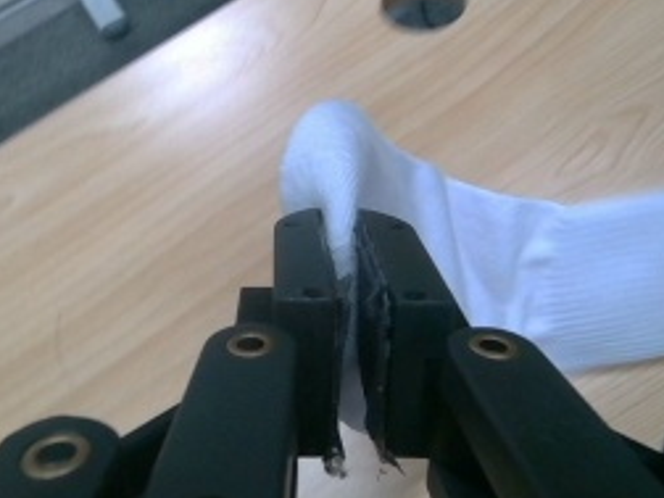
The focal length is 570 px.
Which has the larger depth value, the white ribbed cotton sock @ (583, 267) or the spot at (114, 164)?
Answer: the spot at (114, 164)
What distance separates the spot at (225, 188) from the camera in cm?
Answer: 29.6 cm
Can you tell how far the spot at (478, 270) is from the camera in cm?
Answer: 24.8 cm
